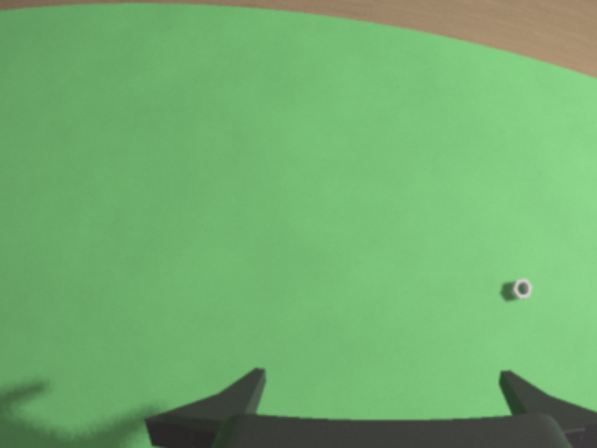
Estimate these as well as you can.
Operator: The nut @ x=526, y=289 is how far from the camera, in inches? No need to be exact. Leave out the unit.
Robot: 11
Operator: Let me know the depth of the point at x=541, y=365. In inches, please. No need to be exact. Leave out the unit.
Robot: 10
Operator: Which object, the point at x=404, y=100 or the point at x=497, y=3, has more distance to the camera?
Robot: point at x=497, y=3
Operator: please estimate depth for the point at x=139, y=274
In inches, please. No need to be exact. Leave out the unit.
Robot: 11
